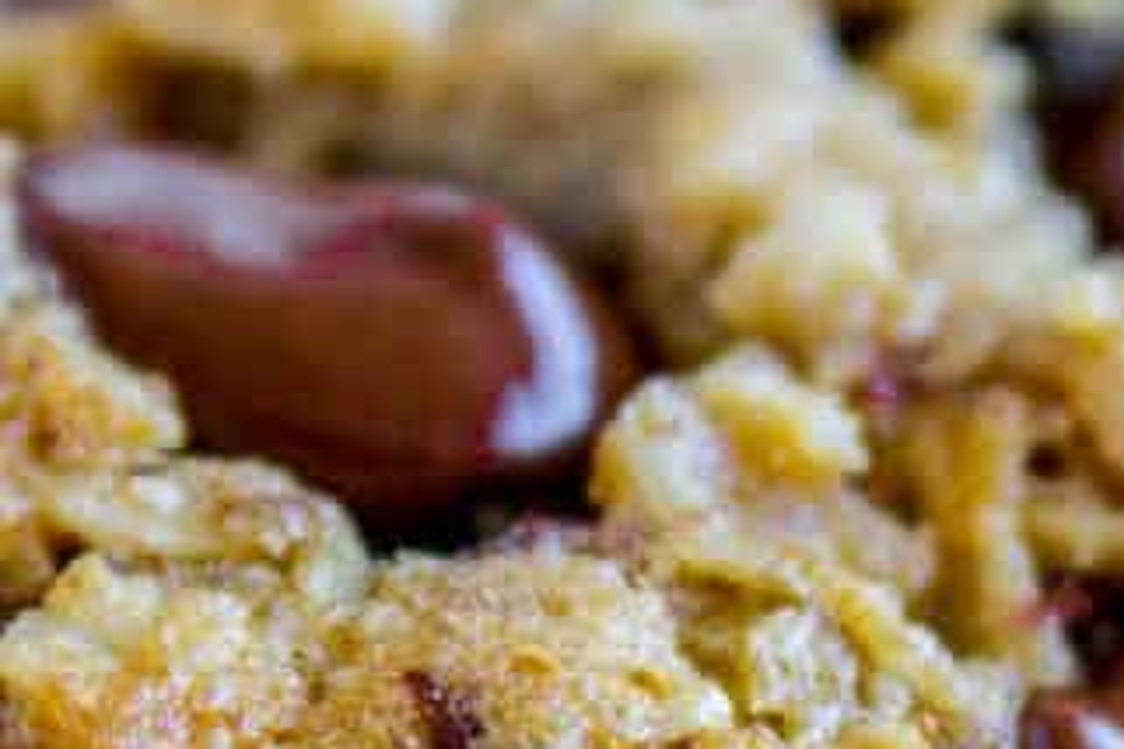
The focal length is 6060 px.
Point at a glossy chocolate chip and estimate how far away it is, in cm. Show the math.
Position in the image: (334, 323)
Edge pixels: (19, 190), (600, 421)
Apparent size = √((600 - 19)² + (421 - 190)²) = 625 px
Actual size ≈ 1.2 cm
Distance = focal length × actual size / apparent size = 6060 × 1.2 / 625 = 11.6 cm
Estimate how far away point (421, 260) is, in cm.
11.7
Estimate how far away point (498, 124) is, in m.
0.125
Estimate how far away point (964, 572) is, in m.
0.116
